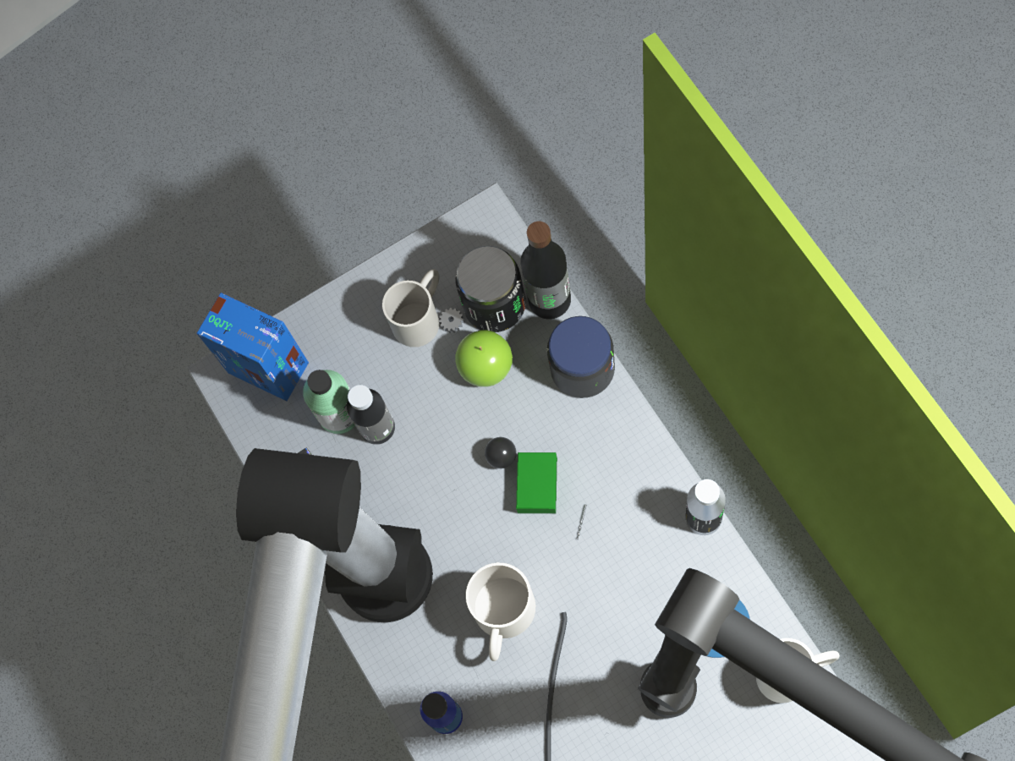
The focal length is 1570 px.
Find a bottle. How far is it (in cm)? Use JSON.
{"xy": [328, 400], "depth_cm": 205.6}
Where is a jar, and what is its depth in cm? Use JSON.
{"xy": [491, 288], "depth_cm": 208.6}
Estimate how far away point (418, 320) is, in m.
2.200
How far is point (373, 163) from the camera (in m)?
3.252
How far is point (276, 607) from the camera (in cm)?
155.7
